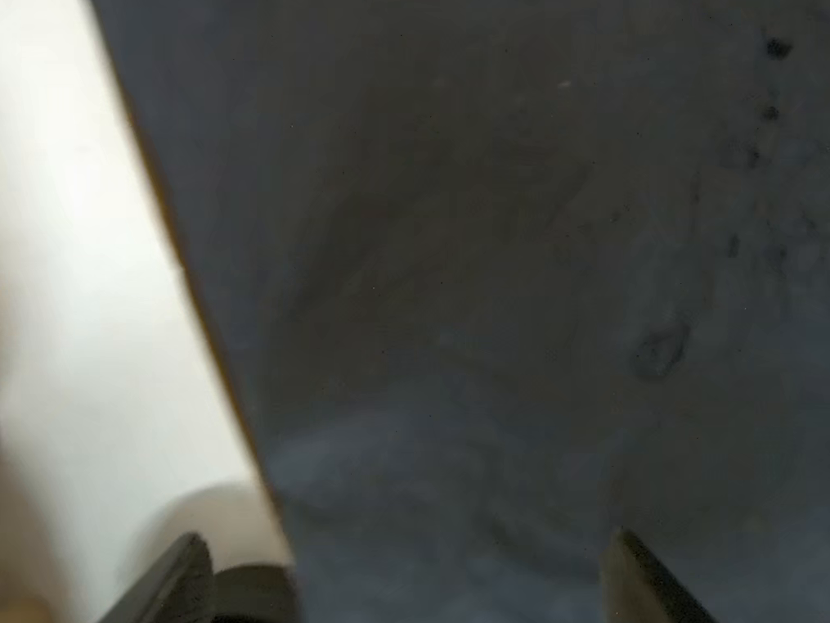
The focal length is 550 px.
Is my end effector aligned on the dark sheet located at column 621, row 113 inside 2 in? No.
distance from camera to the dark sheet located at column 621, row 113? About 3.6 in.
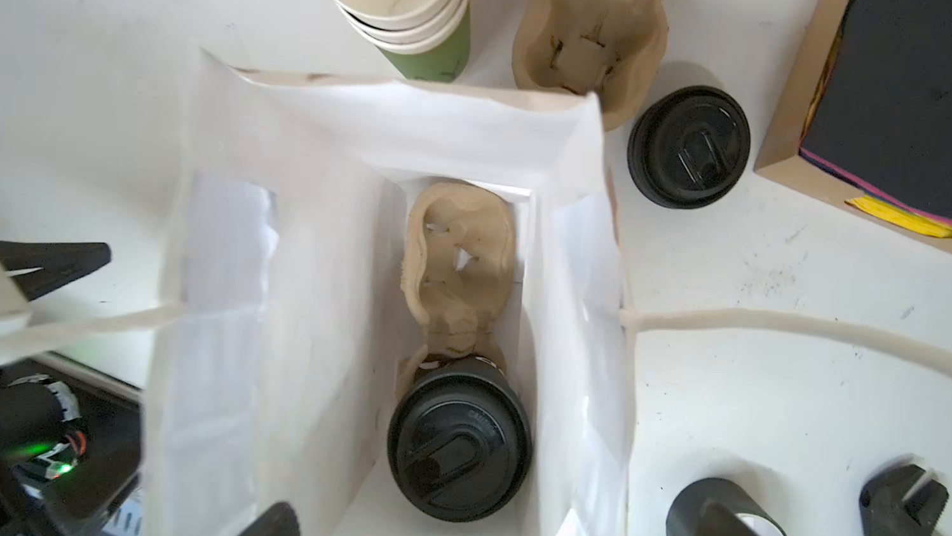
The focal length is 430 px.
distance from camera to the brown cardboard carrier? About 12.9 in.
